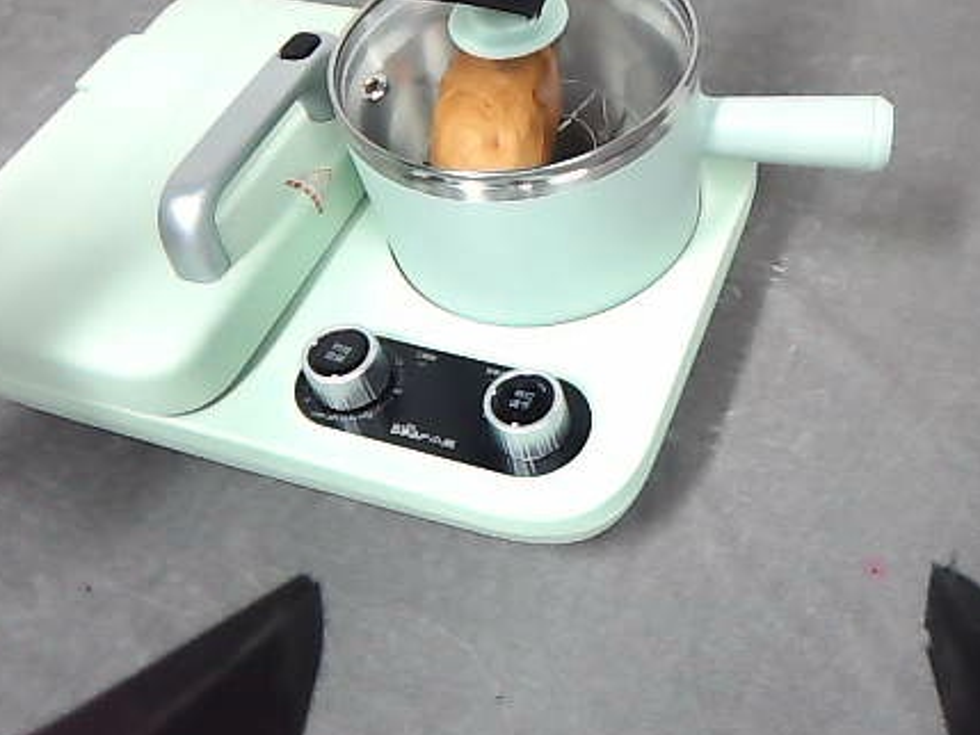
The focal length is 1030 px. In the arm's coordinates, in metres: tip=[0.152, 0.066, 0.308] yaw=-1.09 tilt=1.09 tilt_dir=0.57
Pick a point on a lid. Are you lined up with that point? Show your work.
Lid: pixel (44, 288)
Where the gripper would land if it went straight down: below the picture
Gap right in the picture ≈ -0.287 m
Gap up in the picture ≈ 0.261 m
Picture right, in the arm's axes = (cos(yaw), sin(yaw)) = (cos(-1.09), sin(-1.09)) = (0.462, -0.887)
Picture up, in the arm's axes = (-sin(yaw), cos(yaw)) = (0.887, 0.462)
Move = gap right · picture right + gap up · picture up = -0.287 · (0.462, -0.887) + 0.261 · (0.887, 0.462) = (0.099, 0.375) m
Goal = tip + move = (0.152, 0.066) + (0.099, 0.375) = (0.251, 0.441) m
Length of the move = √(0.099² + 0.375²) = 0.388 m
Lined up (within 0.02 m)? 0.388 ≥ 0.02, so no
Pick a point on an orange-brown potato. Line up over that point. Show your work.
Orange-brown potato: pixel (496, 117)
Where the gripper would land if it went straight down: below the picture
Gap right in the picture ≈ -0.076 m
Gap up in the picture ≈ 0.296 m
Picture right, in the arm's axes = (cos(yaw), sin(yaw)) = (cos(-1.09), sin(-1.09)) = (0.462, -0.887)
Picture up, in the arm's axes = (-sin(yaw), cos(yaw)) = (0.887, 0.462)
Move = gap right · picture right + gap up · picture up = -0.076 · (0.462, -0.887) + 0.296 · (0.887, 0.462) = (0.227, 0.204) m
Goal = tip + move = (0.152, 0.066) + (0.227, 0.204) = (0.379, 0.270) m
Length of the move = √(0.227² + 0.204²) = 0.305 m
Lined up before the move (within 0.02 m)? 0.305 ≥ 0.02, so no
